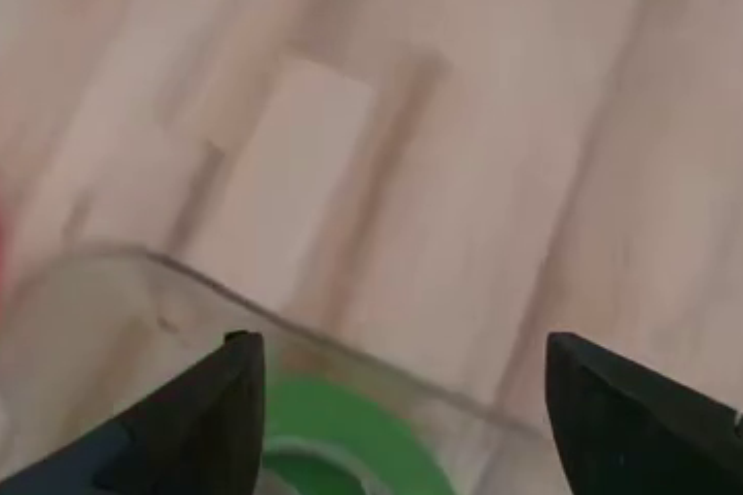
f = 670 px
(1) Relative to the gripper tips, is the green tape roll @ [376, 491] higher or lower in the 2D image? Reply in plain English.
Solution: In the 2D image, the green tape roll @ [376, 491] appears lower than the gripper tips.
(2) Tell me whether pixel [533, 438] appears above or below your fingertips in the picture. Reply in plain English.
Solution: Pixel [533, 438] appears below the fingertips in the picture.
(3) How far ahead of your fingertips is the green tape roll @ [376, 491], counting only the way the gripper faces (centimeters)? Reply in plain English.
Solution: Close to 7.6 cm.
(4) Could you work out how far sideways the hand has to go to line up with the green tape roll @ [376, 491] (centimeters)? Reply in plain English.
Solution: 0.2 cm to the left or so.
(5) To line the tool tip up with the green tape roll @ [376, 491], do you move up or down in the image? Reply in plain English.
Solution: The answer is down.
